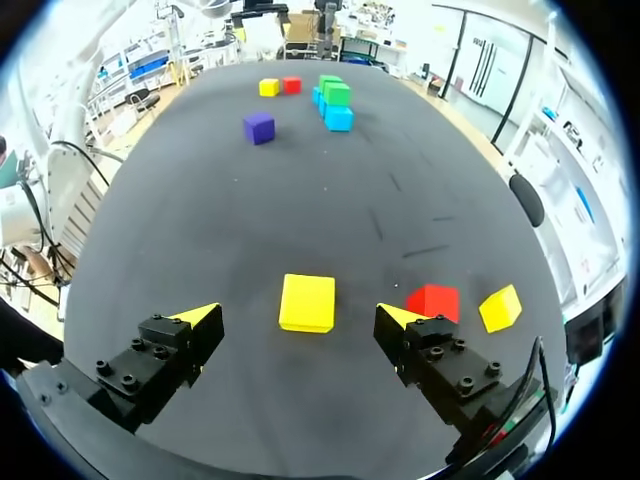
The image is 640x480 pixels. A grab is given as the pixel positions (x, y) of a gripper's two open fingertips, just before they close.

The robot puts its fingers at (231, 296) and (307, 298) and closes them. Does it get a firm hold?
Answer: No

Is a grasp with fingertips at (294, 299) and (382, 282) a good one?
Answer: No

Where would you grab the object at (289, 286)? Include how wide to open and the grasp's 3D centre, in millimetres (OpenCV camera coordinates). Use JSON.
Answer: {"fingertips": [[266, 306], [344, 311]], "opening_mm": 52, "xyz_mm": [0, 51, 134]}

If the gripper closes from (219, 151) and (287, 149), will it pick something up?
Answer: No

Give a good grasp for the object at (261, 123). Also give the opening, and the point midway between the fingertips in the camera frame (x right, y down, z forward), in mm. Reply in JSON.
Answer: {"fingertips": [[241, 139], [276, 127]], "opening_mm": 52, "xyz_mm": [-60, -129, 248]}

